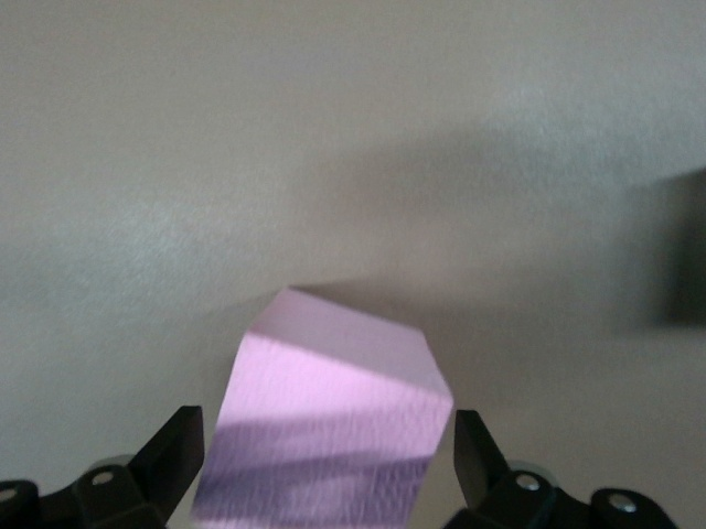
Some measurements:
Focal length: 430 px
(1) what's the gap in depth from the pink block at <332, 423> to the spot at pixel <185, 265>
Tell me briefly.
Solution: By about 2.4 in.
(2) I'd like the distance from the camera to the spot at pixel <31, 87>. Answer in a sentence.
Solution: The camera is 6.6 in from the spot at pixel <31, 87>.
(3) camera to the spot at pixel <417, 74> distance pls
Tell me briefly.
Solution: Depth: 6.5 in.
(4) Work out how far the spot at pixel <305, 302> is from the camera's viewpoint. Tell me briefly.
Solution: Estimated at 6.5 in.
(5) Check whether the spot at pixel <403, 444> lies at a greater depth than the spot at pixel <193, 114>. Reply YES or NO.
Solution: NO.
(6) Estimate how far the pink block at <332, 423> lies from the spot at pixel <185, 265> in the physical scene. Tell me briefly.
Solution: Just about 3.9 in.
